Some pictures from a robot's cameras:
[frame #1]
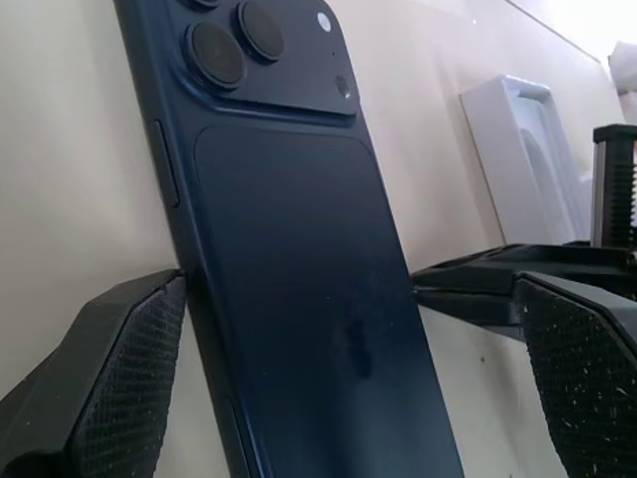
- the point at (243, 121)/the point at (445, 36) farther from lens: The point at (445, 36).
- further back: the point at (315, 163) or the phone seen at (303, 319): The point at (315, 163).
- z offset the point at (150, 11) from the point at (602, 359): 3 centimetres.
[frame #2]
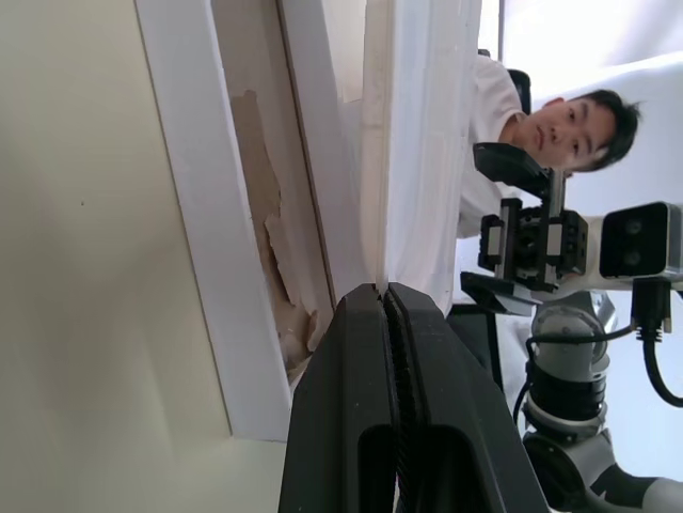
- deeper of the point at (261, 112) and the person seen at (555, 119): The person seen at (555, 119).
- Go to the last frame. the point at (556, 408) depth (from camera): 37 centimetres.
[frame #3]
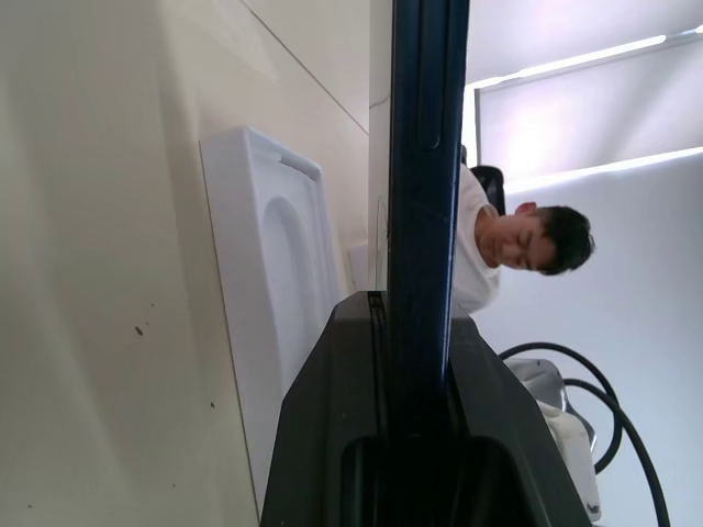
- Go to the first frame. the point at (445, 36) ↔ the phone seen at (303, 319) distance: 20 centimetres.
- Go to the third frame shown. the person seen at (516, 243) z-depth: 102 centimetres.
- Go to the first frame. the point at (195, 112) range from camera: 11 centimetres.
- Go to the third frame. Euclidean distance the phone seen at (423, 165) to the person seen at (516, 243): 104 centimetres.
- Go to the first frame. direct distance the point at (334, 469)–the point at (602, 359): 6 centimetres.
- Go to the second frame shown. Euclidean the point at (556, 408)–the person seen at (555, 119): 78 centimetres.
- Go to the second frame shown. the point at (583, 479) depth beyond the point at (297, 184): 6 centimetres.
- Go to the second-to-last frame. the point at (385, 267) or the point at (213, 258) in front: The point at (385, 267).
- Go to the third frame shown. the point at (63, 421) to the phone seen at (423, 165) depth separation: 4 centimetres.
